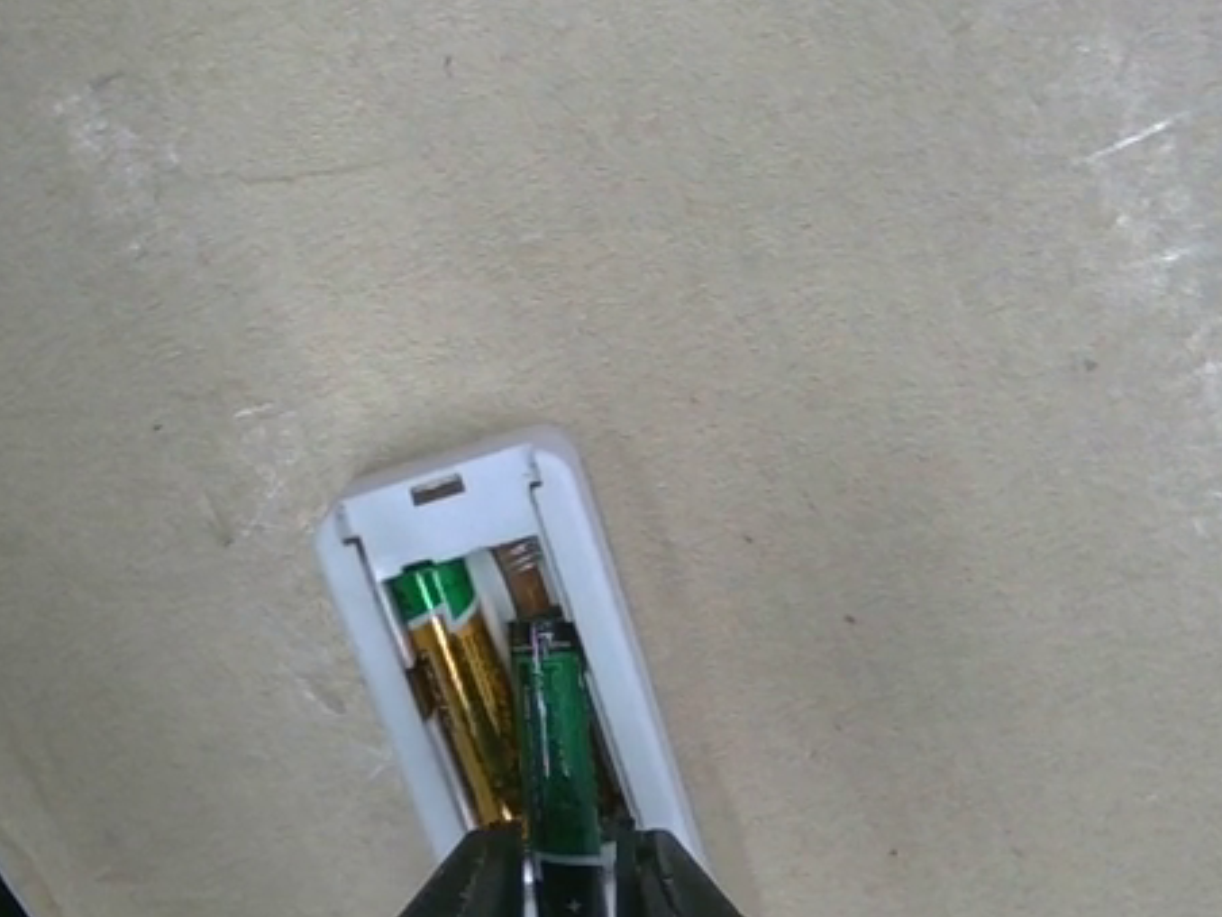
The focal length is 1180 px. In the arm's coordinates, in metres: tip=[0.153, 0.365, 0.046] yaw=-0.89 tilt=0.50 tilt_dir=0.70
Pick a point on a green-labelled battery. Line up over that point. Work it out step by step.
Green-labelled battery: at (544, 645)
Going straight down, the gripper lands at: (572, 787)
Error right in the image ≈ -0.003 m
Error up in the image ≈ 0.018 m
Image right, in the arm's axes = (cos(yaw), sin(yaw)) = (cos(-0.89), sin(-0.89)) = (0.629, -0.777)
Image up, in the arm's axes = (-sin(yaw), cos(yaw)) = (0.777, 0.629)
Move = error right × image right + error up × image up = -0.003 × (0.629, -0.777) + 0.018 × (0.777, 0.629) = (0.012, 0.014) m
New position = tip + move = (0.153, 0.365) + (0.012, 0.014) = (0.165, 0.379) m
Length of the move = √(0.012² + 0.014²) = 0.018 m
Already lined up (within 0.02 m)? 0.018 < 0.02, so yes
